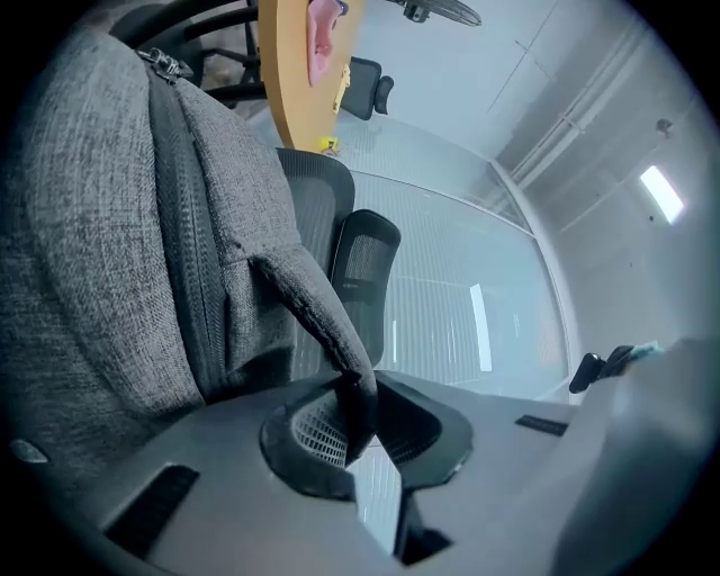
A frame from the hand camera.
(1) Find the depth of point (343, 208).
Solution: approximately 30.5 centimetres
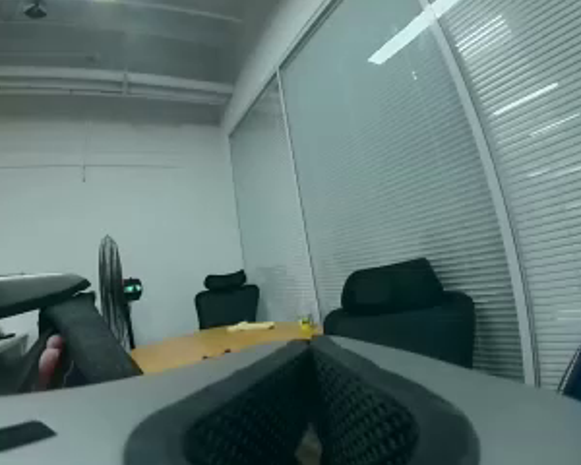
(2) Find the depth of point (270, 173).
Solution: approximately 199.0 centimetres
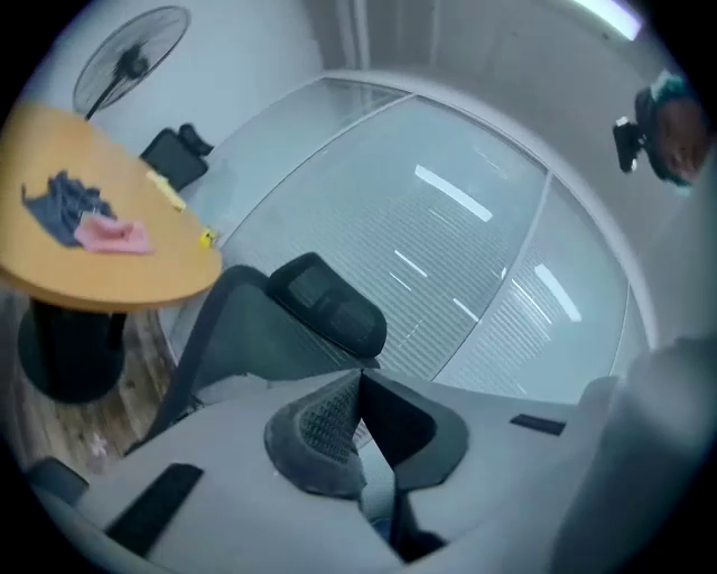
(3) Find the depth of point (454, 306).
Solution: approximately 55.3 centimetres
